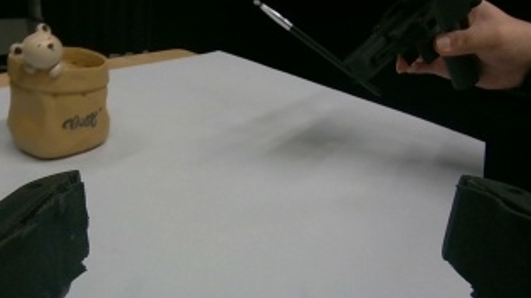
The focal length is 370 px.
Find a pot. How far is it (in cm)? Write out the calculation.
Location: (59, 101)
Edge pixels: (58, 39), (58, 157)
Size in the image = 157 - 39 = 118 px
Actual size ≈ 9.5 cm
Distance = focal length × actual size / size in the image = 370 × 9.5 / 118 = 29.8 cm
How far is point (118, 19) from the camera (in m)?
2.46
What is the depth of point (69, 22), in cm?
221.8
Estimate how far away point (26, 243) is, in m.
0.07
